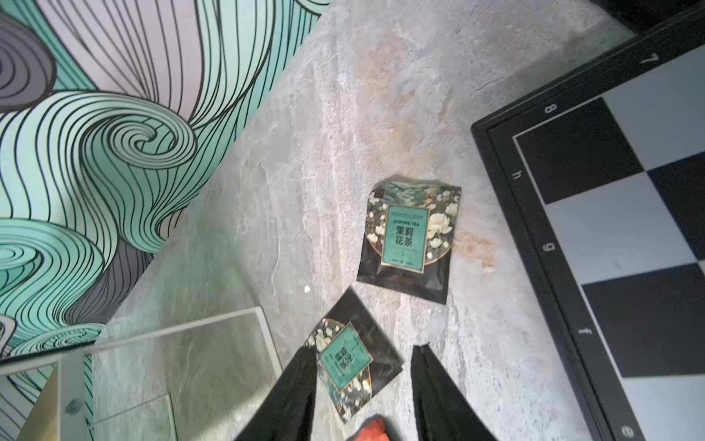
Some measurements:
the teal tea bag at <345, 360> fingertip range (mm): 151
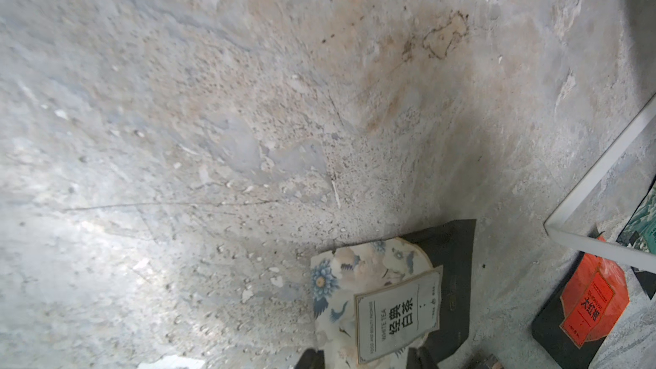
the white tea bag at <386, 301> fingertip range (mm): 52
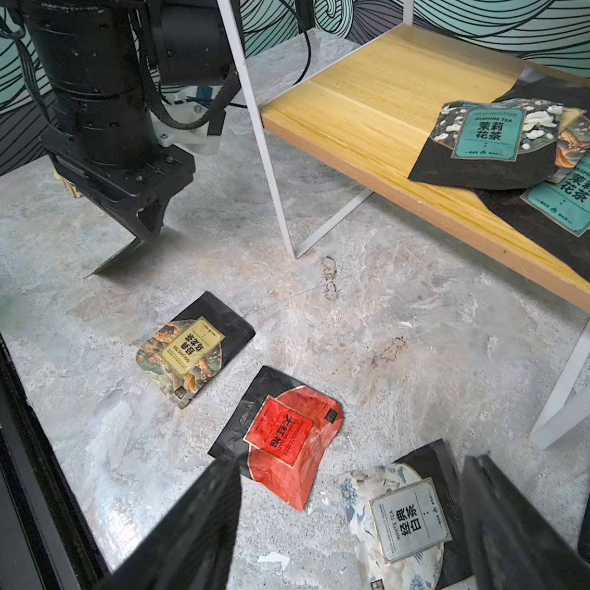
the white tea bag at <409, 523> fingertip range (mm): 195
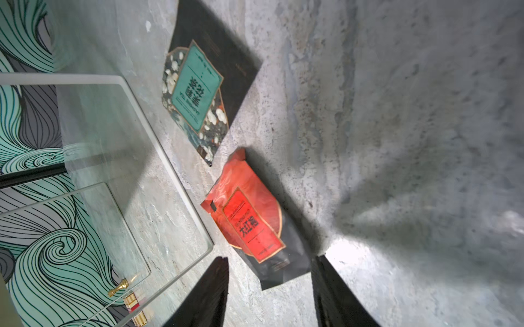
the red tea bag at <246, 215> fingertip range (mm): 38
